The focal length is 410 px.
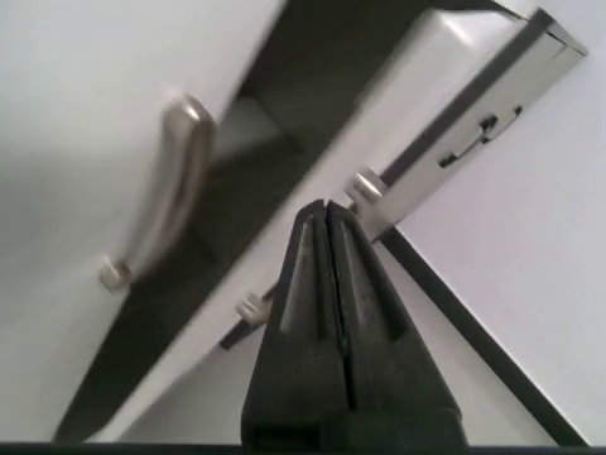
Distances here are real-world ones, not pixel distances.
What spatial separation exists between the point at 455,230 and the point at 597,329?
1.362ft

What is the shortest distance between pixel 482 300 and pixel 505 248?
158 millimetres

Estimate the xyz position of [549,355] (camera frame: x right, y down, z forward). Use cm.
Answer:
(65.3, 34.0, 110.2)

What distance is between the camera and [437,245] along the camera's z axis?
1.208 meters

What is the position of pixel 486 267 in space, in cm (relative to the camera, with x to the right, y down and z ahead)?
(51.0, 11.1, 116.2)

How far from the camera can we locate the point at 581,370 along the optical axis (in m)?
1.068

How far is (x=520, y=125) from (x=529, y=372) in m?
0.650

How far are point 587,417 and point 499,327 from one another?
29.9 centimetres

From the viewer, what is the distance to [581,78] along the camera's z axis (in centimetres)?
97.9

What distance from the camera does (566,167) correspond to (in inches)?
40.34

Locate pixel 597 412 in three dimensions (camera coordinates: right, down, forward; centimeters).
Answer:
(75.3, 47.3, 106.2)

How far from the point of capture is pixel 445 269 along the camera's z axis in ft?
4.006

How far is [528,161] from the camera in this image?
1.074 meters

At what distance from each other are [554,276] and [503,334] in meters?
0.212

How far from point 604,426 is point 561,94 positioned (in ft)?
2.761

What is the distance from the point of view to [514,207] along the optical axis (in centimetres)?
111.1

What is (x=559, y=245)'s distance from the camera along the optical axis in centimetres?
105.9

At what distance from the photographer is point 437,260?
1.223 metres
